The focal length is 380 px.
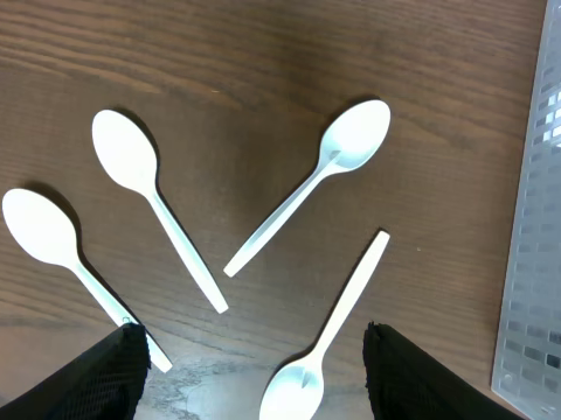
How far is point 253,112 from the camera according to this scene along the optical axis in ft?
0.95

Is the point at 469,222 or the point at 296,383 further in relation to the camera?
the point at 469,222

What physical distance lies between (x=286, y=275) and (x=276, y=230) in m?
0.03

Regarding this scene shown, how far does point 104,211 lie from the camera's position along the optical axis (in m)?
0.27

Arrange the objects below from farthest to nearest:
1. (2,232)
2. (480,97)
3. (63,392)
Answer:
(480,97), (2,232), (63,392)

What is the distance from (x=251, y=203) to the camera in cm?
28.2

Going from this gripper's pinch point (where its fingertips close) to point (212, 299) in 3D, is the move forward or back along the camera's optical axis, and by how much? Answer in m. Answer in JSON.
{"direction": "forward", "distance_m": 0.177}

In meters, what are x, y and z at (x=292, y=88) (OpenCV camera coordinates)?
(0.009, -0.094, 0.294)

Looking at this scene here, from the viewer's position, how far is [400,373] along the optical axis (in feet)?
0.25

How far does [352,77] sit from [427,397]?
0.27 metres

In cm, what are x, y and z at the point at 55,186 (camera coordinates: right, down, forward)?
(-16.8, -1.8, 27.1)

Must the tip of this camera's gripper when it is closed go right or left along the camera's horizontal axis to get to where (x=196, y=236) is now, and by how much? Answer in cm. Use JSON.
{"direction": "left", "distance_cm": 5.4}

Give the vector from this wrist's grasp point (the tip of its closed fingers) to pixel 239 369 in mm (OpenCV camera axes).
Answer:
(-22, 80, 173)

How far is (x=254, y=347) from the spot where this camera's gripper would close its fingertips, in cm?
18.8

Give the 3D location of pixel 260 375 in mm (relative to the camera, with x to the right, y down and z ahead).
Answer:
(-15, 118, 269)

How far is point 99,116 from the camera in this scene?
263 millimetres

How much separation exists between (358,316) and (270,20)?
237 millimetres

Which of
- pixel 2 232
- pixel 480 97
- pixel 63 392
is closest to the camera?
pixel 63 392

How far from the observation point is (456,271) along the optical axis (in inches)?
11.41

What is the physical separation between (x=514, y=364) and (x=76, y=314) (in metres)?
0.30

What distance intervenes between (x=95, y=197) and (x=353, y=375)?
22.9 cm

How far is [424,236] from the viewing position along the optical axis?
0.953 feet

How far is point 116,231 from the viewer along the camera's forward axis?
0.889 feet

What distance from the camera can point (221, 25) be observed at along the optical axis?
29.5 centimetres

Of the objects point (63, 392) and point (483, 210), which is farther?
point (483, 210)

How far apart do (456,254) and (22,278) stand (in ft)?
1.05

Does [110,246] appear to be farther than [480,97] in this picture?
No
